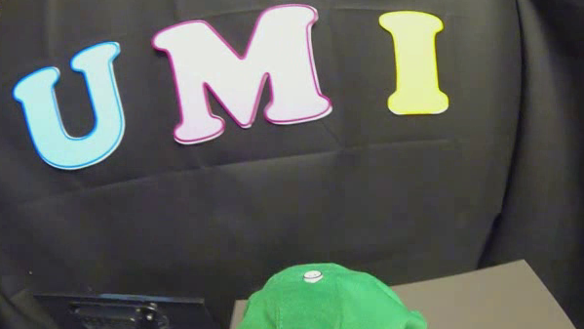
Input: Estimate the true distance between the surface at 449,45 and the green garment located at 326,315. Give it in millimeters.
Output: Just about 783 millimeters.
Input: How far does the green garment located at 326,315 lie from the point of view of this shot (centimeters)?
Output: It's roughly 12.8 centimeters from the lens.
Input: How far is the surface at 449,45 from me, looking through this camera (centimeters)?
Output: The camera is 67.2 centimeters from the surface at 449,45.
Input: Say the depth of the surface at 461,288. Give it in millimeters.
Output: Depth: 328 millimeters.
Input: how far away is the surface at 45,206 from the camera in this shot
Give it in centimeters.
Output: I'd say 68.5 centimeters.
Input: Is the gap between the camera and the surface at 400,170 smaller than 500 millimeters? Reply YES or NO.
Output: NO
